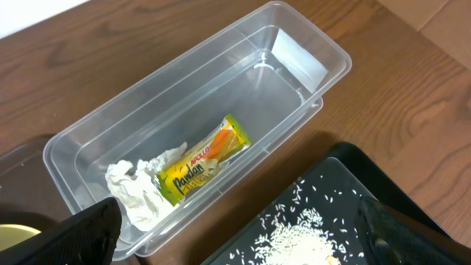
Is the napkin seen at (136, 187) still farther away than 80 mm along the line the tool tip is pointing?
Yes
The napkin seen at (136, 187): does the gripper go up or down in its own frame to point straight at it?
It's down.
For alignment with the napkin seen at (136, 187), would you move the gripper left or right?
Left, I think.
